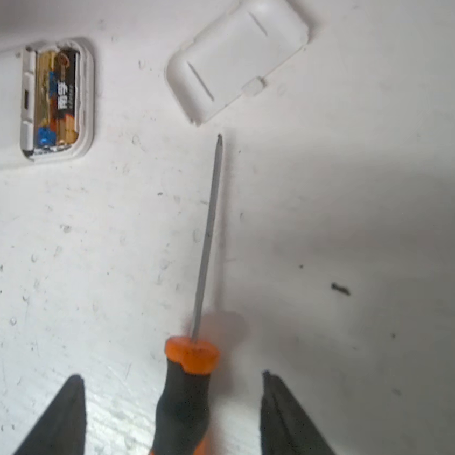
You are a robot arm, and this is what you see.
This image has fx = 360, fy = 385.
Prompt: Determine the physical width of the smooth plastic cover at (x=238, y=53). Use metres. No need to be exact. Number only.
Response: 0.04

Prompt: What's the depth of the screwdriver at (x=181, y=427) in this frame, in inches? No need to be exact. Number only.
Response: 5

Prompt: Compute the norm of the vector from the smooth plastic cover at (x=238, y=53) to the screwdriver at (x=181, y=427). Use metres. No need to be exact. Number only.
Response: 0.13

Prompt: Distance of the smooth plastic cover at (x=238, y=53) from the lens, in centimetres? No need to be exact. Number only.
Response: 15

